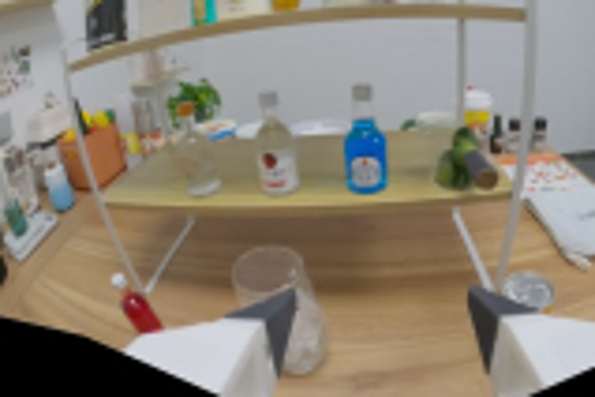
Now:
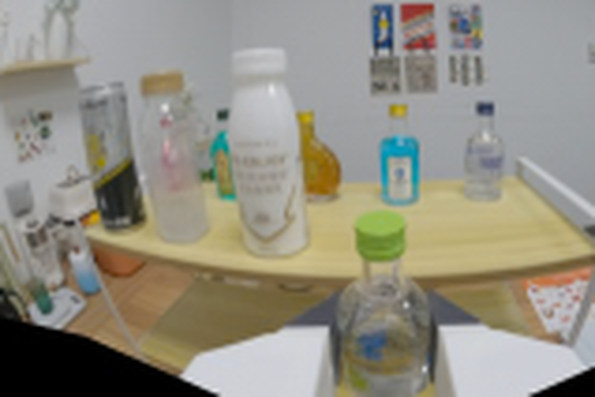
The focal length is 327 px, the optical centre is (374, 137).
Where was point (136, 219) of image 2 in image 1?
[120, 37]
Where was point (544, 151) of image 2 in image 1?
[506, 77]
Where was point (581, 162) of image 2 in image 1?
[545, 90]
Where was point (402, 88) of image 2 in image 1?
hidden
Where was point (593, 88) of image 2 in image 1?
[555, 18]
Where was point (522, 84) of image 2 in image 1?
hidden
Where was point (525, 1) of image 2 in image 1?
out of view
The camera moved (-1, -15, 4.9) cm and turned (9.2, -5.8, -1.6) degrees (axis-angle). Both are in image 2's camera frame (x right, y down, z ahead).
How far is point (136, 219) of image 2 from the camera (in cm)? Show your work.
Match in image 1: (120, 37)
Lens distortion: too large to triangulate
Estimated depth ≈ 24.7 cm
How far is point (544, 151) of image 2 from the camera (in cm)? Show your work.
Match in image 1: (506, 77)
Lens distortion: too large to triangulate
Estimated depth ≈ 200.8 cm
